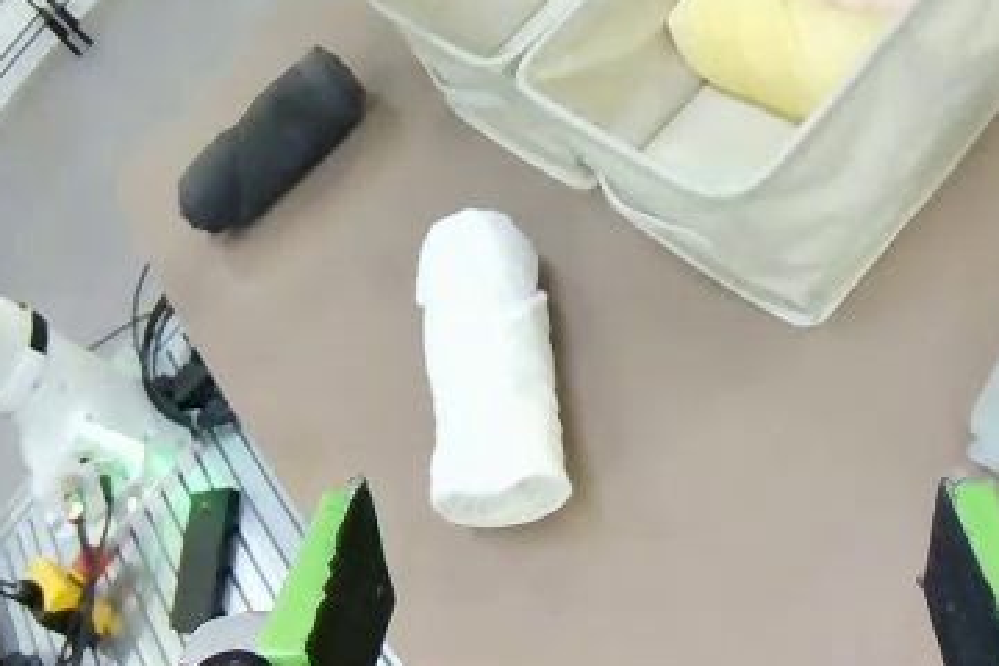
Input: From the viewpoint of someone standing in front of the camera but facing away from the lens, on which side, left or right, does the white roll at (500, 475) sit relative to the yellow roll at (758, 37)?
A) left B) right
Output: A) left
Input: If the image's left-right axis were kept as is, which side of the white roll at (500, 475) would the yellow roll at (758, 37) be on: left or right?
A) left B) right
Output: B) right
